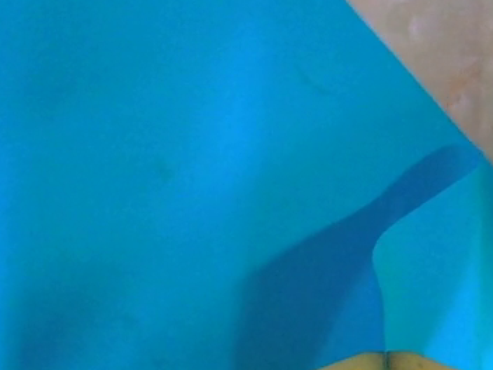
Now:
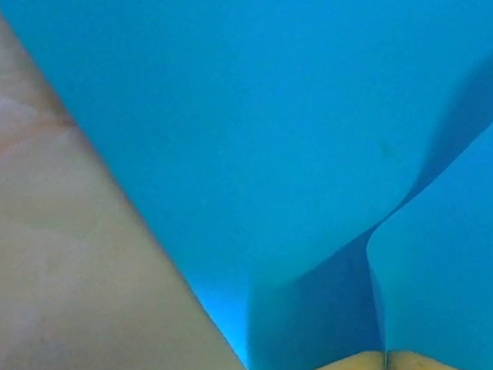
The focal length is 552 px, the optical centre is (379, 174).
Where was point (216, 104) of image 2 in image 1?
out of view
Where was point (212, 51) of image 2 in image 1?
out of view
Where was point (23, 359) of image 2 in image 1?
out of view
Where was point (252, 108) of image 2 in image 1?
out of view
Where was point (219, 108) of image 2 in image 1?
out of view
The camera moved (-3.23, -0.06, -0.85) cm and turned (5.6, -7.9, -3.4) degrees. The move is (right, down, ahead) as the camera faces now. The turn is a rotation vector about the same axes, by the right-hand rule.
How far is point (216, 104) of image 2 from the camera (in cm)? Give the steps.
Same point in image 1: out of view, so can't triangulate
Estimated depth ~ 9.8 cm
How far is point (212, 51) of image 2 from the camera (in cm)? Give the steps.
Same point in image 1: out of view, so can't triangulate
Estimated depth ~ 10.1 cm
